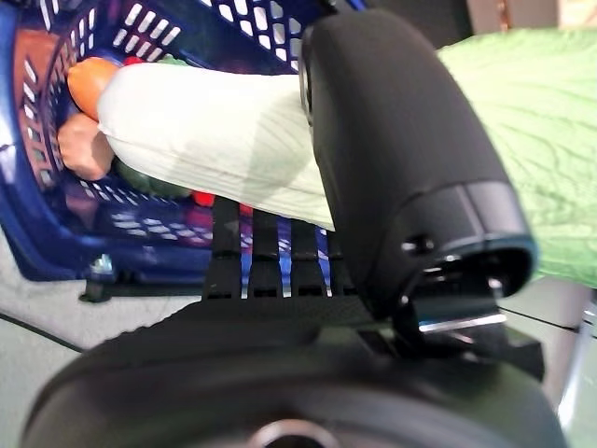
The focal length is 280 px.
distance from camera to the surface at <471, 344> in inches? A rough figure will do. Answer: 2 in, roughly.
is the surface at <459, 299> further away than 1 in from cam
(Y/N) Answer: Y
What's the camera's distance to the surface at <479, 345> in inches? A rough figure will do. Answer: Estimated at 2 in.
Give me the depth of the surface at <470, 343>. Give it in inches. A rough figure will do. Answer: I'd estimate 2 in.
